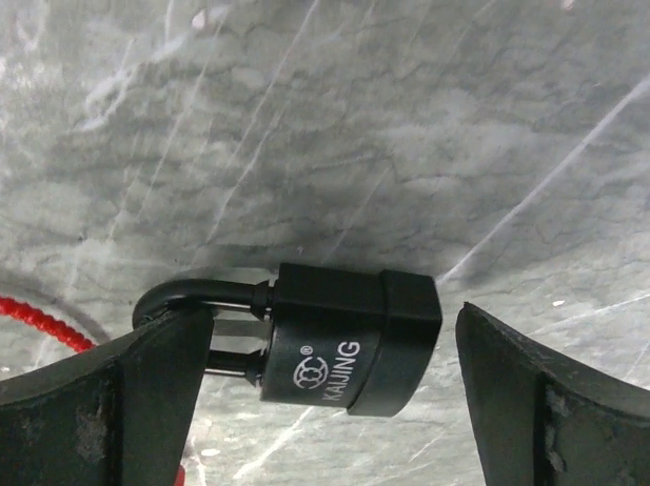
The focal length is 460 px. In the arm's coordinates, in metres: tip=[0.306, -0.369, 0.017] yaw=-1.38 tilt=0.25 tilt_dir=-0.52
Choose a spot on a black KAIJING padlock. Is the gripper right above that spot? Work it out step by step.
Black KAIJING padlock: at (356, 321)
Where the gripper would land: (332, 308)
Error right in the image ≈ 0.004 m
Error up in the image ≈ 0.012 m, ignoring height (the point only appears below the landing spot because of the viewpoint)
Image right, in the arm's axes = (cos(yaw), sin(yaw)) = (cos(-1.38), sin(-1.38)) = (0.190, -0.982)
Image up, in the arm's axes = (-sin(yaw), cos(yaw)) = (0.982, 0.190)
Move = error right · image right + error up · image up = 0.004 · (0.190, -0.982) + 0.012 · (0.982, 0.190) = (0.013, -0.002) m
Target = tip + move = (0.306, -0.369) + (0.013, -0.002) = (0.319, -0.371) m
Length of the move = √(0.013² + (-0.002)²) = 0.013 m
Lined up (within 0.02 m)? 0.013 < 0.02, so yes
